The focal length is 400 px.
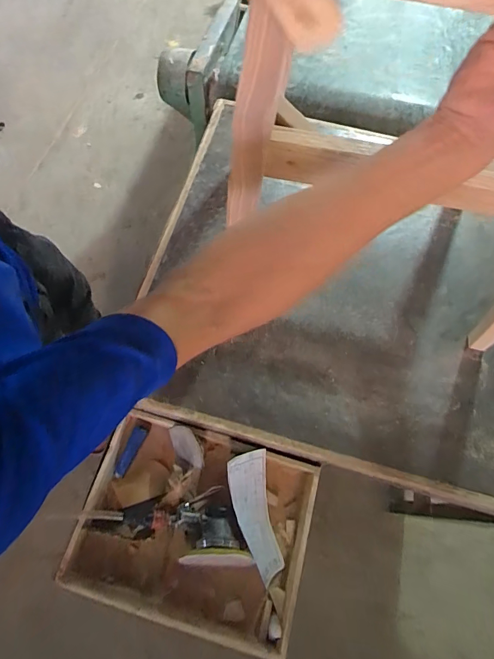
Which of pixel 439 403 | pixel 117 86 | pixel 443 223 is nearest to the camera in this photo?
pixel 439 403

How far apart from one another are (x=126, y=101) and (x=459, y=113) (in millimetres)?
2020

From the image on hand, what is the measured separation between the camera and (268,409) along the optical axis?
2.385 feet

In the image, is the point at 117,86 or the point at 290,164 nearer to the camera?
the point at 290,164

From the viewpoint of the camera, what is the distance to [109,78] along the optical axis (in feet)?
6.417

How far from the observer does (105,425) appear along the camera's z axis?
27.9cm

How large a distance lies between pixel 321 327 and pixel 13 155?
1740mm

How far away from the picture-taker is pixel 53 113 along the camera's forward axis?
1825mm

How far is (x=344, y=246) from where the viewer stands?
311 millimetres

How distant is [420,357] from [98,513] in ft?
2.124

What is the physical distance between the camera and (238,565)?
66.6cm

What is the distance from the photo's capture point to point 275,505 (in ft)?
2.435

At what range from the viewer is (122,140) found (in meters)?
1.819

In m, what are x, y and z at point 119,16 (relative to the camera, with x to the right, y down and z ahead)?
(-0.725, -1.773, 2.131)

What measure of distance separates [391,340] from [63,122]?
6.038 feet

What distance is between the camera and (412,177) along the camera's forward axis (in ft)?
1.012

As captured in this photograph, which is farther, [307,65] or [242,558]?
[307,65]

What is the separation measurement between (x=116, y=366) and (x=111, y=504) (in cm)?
53.1

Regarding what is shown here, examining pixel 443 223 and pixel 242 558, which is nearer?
pixel 242 558

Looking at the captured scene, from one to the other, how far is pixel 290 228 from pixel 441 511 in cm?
95.8

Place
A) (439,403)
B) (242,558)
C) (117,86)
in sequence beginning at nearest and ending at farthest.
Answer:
(242,558)
(439,403)
(117,86)

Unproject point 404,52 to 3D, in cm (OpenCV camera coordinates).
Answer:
(45.7, -80.6, 112.2)

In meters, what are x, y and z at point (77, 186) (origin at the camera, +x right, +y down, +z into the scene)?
(-0.755, -0.637, 1.713)
